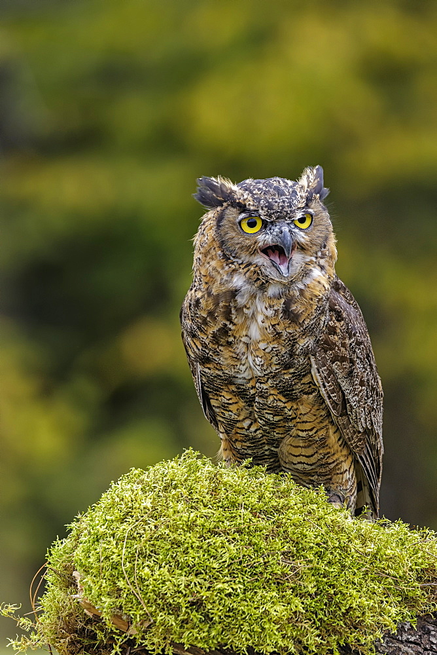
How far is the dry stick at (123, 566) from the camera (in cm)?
1322.2
